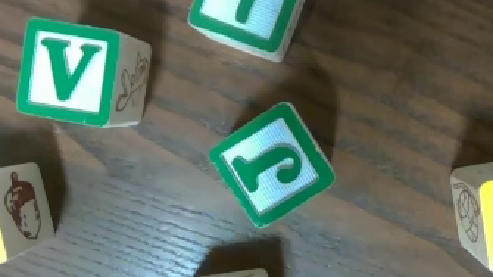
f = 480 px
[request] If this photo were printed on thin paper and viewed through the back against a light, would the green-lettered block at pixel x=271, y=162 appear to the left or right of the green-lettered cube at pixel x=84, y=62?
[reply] left
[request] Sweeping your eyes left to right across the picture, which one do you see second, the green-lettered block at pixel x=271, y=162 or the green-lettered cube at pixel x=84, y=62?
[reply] the green-lettered block
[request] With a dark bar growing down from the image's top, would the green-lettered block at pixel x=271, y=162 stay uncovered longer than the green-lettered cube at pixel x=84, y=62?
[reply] yes
